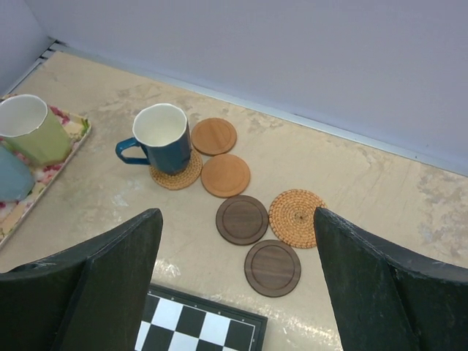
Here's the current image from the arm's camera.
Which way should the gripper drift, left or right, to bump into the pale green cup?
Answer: left
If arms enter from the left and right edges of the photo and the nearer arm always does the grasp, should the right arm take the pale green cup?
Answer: no
